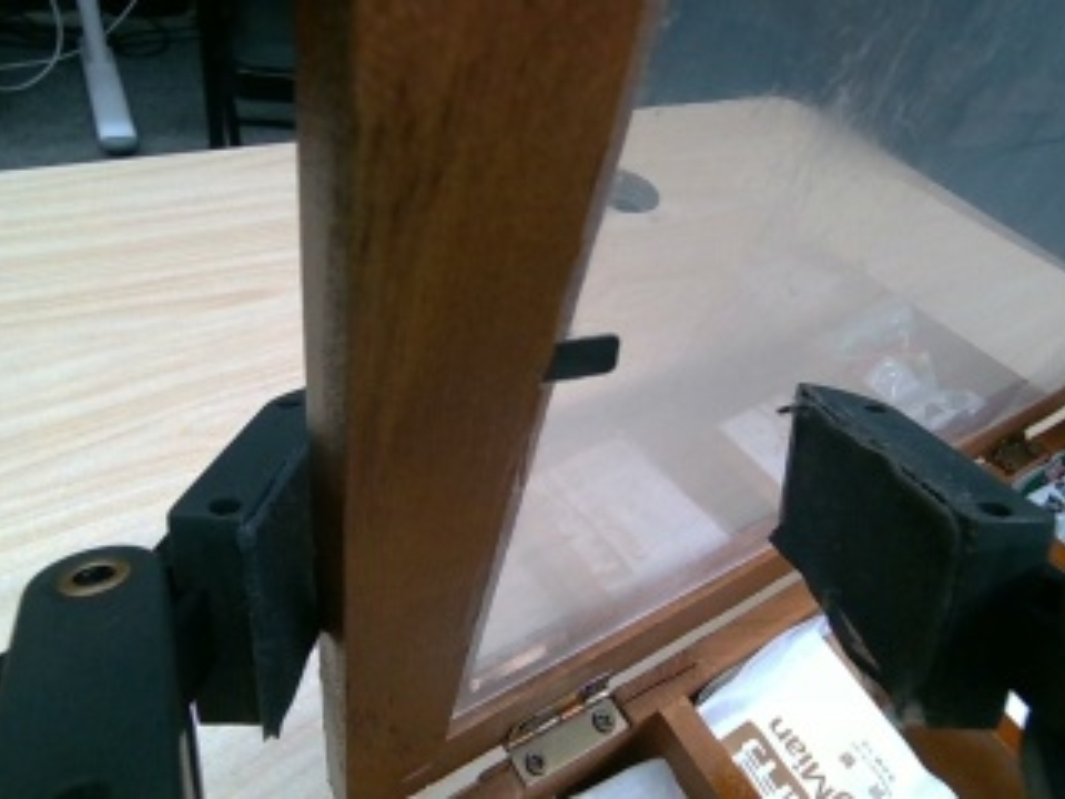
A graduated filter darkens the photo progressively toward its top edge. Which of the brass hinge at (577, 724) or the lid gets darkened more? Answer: the lid
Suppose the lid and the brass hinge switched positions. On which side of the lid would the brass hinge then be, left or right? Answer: right
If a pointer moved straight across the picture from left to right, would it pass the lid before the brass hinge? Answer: no
